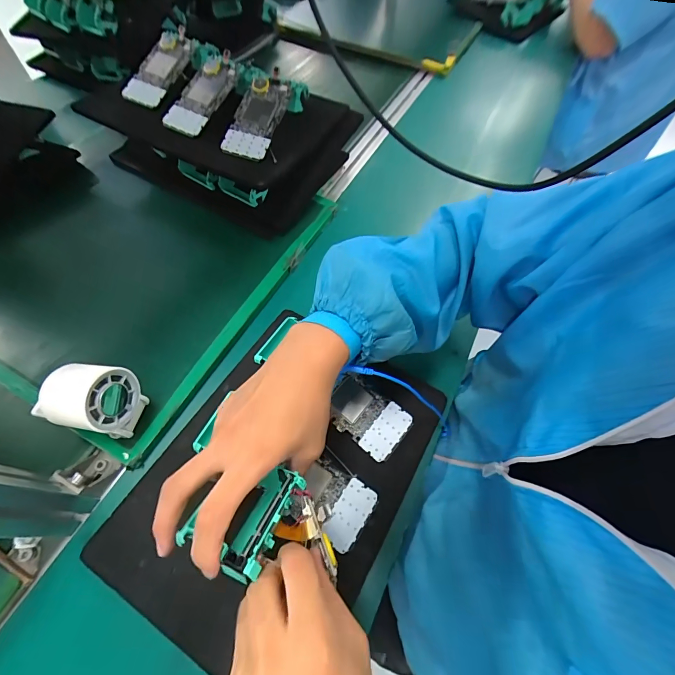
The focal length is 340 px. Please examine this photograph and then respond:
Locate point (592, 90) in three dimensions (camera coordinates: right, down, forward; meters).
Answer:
(0.828, -0.801, 1.117)

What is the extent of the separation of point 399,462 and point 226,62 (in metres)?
0.609

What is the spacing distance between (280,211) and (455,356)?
1.142ft

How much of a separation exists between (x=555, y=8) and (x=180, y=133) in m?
1.615

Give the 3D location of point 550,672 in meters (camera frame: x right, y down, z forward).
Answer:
(0.119, 0.187, 0.192)

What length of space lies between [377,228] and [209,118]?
53.2 cm

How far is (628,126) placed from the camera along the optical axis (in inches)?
44.87

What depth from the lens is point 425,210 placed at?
0.933 metres

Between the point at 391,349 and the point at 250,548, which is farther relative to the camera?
the point at 391,349

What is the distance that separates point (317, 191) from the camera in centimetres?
60.2

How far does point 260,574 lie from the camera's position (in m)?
0.205

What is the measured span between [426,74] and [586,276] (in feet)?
3.208

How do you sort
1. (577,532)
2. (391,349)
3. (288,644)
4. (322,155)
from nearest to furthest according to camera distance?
(288,644), (577,532), (391,349), (322,155)

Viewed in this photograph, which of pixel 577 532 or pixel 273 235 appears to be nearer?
pixel 577 532

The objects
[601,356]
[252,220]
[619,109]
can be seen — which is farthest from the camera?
[619,109]

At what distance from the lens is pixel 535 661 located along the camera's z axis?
203 millimetres

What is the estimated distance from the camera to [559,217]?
272 mm

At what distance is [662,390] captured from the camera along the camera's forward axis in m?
0.176

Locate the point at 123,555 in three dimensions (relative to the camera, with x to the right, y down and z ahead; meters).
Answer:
(-0.208, 0.212, 0.335)

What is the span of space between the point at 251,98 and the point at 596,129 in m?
1.262

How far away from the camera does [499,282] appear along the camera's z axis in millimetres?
314

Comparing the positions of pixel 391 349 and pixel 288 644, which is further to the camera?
pixel 391 349

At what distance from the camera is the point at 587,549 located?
18.5 cm
